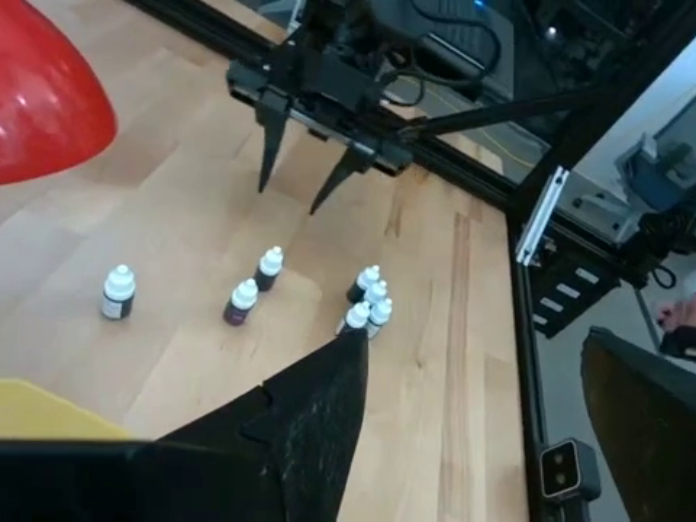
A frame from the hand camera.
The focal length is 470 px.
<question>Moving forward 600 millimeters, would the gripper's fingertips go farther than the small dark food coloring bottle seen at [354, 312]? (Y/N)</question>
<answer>Y.</answer>
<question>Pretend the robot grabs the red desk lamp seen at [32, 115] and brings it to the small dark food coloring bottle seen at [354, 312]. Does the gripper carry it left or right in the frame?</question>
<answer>Right.</answer>
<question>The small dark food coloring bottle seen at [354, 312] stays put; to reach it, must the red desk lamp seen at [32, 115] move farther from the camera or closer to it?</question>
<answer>Farther.</answer>
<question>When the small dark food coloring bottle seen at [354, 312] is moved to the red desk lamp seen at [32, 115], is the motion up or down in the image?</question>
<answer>Up.</answer>
